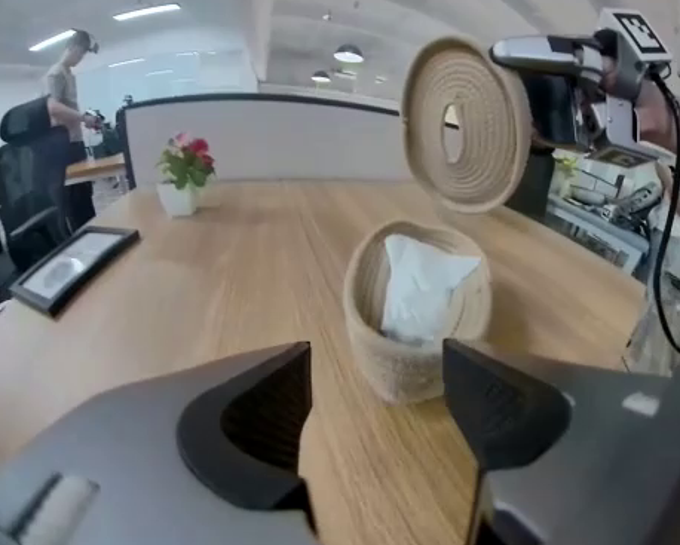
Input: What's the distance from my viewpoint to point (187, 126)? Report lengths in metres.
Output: 0.532m
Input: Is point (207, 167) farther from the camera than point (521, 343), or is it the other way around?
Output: point (207, 167)
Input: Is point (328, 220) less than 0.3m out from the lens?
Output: nope
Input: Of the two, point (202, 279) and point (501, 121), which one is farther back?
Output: point (202, 279)
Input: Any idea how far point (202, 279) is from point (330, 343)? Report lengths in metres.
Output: 0.187m
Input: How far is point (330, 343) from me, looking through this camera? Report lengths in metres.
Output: 0.220m
